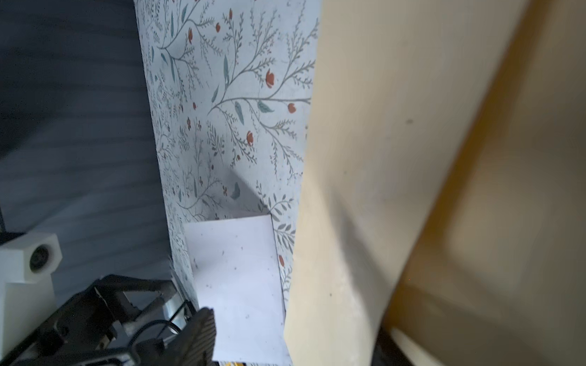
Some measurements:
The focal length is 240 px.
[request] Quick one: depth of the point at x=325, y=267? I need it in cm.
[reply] 13.9
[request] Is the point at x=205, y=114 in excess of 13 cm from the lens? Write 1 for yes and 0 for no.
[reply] 1
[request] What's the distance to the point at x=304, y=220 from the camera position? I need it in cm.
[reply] 15.8
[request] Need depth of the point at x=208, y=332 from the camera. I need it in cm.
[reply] 8.3
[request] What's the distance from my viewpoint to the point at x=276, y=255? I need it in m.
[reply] 0.203
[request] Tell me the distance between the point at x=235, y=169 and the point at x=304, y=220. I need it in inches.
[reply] 4.3
